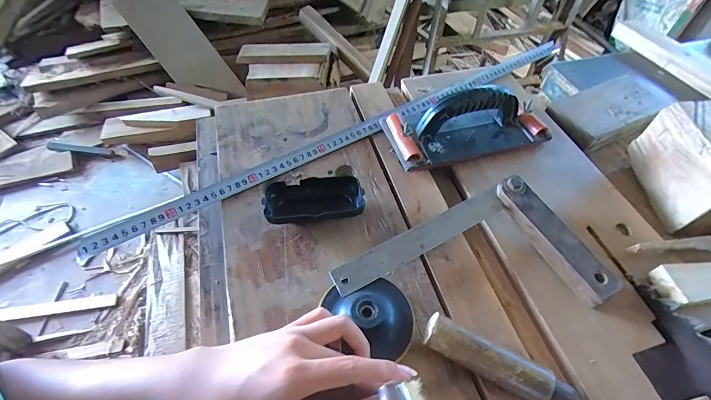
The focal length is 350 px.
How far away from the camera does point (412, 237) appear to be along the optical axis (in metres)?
0.375

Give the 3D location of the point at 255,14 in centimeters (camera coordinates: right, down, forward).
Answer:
(-56.2, -105.0, 200.3)

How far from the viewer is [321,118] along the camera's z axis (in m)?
0.522

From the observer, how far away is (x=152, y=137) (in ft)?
5.901

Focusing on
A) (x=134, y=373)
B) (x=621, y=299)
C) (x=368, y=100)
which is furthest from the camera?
(x=368, y=100)

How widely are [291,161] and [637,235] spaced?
0.430 m

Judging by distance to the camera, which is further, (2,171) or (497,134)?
(2,171)

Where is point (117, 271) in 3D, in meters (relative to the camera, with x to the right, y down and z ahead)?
(-0.928, 0.278, 1.390)

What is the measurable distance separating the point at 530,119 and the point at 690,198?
206mm

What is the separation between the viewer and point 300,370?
248mm

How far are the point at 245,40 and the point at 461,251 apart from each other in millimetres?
2204

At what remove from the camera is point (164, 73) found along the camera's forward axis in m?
2.125

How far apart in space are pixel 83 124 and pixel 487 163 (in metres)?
2.315

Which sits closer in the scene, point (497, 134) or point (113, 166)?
point (497, 134)

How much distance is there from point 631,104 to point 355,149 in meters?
0.452

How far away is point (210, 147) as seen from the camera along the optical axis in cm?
51.3

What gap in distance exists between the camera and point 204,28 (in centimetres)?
228.6

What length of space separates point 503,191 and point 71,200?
196.9 cm

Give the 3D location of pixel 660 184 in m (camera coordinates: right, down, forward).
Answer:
(0.406, -0.021, 0.471)

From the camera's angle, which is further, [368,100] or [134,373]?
[368,100]

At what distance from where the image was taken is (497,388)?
0.309 meters

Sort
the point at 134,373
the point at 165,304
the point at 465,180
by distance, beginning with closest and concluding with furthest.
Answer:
the point at 134,373 < the point at 465,180 < the point at 165,304

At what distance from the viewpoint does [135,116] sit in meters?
1.826
